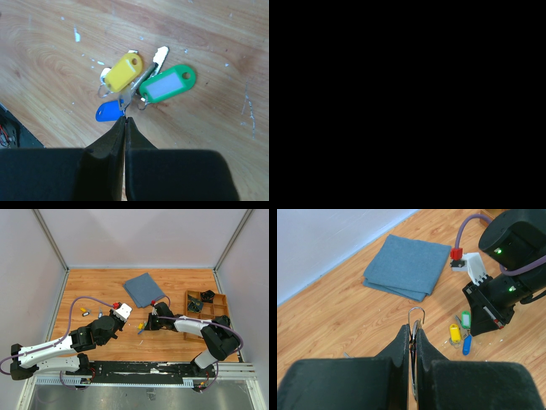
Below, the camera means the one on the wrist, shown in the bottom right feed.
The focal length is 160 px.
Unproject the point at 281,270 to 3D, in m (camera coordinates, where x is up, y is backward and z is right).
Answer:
(0.143, -0.576, -0.470)

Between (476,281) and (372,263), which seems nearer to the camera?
(476,281)

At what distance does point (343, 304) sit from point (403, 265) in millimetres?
237

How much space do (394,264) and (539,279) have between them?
0.411 meters

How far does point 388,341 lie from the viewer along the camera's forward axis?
0.446 meters

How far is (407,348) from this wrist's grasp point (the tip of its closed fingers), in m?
0.057

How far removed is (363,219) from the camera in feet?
1.976

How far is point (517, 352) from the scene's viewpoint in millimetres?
353

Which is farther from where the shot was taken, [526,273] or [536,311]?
[536,311]

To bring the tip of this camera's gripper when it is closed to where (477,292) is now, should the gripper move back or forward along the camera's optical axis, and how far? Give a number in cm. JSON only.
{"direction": "forward", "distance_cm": 13.7}

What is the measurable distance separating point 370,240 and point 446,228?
0.302 metres

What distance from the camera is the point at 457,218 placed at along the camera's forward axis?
585mm

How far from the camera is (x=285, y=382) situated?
31 millimetres

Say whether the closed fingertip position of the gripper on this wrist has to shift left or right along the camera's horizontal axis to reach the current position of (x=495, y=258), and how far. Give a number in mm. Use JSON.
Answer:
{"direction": "right", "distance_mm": 112}

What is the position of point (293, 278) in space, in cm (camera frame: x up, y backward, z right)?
(12.4, -61.2, -45.7)

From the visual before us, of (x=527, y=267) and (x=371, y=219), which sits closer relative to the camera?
(x=527, y=267)

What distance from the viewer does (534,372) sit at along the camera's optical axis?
330mm

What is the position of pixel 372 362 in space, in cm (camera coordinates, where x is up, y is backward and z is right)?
(-1.1, -3.3, -0.8)

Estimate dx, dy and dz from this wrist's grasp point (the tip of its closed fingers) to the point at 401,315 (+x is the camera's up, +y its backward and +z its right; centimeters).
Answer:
(0.7, -32.1, -3.5)

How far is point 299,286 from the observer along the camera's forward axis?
25.31 inches

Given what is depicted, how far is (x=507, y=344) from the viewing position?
0.366 metres

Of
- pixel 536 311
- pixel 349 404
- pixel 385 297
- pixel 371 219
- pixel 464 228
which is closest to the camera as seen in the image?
pixel 349 404

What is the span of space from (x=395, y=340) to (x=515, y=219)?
0.195m

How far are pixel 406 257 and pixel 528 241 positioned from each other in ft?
1.289

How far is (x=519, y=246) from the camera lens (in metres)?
0.202

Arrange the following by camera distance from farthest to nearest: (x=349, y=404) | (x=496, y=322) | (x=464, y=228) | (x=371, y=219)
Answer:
(x=371, y=219) > (x=464, y=228) > (x=496, y=322) > (x=349, y=404)

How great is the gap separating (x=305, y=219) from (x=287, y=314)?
1.108 ft
